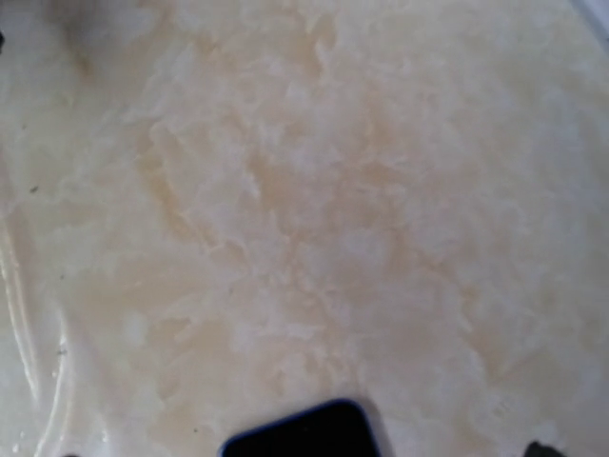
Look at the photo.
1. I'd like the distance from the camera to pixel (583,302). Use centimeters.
26 centimeters
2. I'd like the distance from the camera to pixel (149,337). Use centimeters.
22 centimeters
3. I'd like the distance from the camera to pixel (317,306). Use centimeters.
24 centimeters
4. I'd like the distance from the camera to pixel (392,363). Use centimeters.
23 centimeters
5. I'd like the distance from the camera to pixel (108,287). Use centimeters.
23 centimeters
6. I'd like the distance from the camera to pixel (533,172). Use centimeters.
27 centimeters
